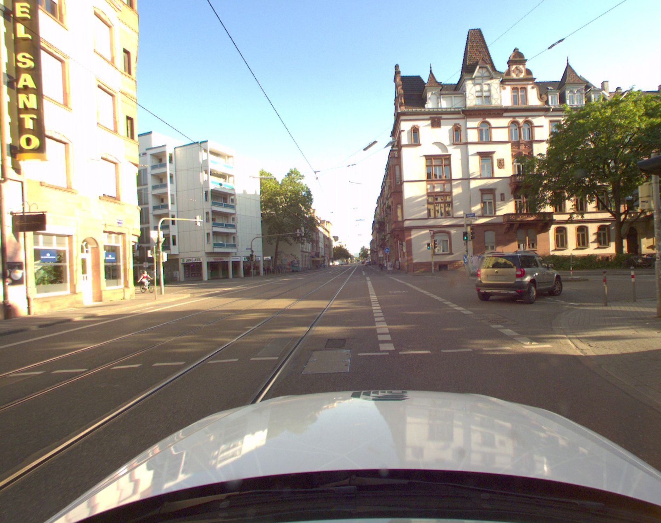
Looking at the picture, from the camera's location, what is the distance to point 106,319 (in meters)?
13.0

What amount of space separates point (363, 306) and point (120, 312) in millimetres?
9859

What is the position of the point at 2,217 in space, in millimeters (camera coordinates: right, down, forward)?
(-11163, -1521, 13556)

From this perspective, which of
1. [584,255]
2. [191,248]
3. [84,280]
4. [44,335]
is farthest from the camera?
[191,248]

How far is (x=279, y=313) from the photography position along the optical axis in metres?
11.2

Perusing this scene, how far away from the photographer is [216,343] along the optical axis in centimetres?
728

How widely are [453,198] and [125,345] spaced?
33656mm

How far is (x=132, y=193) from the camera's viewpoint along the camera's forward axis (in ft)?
68.0

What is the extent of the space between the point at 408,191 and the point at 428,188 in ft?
7.09

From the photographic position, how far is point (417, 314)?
9.04m

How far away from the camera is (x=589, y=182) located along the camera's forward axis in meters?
22.5

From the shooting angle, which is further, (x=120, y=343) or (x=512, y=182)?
(x=512, y=182)

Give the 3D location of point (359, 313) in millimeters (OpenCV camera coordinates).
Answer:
(921, 1469, 9916)

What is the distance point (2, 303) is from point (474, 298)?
1640 centimetres

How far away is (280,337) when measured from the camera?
729 centimetres

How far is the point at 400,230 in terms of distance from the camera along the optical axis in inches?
1473

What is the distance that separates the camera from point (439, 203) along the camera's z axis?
35.8 meters

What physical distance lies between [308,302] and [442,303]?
18.0ft

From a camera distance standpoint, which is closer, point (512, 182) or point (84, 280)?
point (84, 280)

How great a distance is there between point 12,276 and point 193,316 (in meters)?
7.26

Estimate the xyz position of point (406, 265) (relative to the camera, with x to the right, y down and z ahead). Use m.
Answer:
(8.16, 0.42, 35.41)

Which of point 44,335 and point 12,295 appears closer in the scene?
point 44,335

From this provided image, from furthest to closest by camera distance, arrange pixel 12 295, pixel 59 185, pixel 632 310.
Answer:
pixel 59 185, pixel 12 295, pixel 632 310
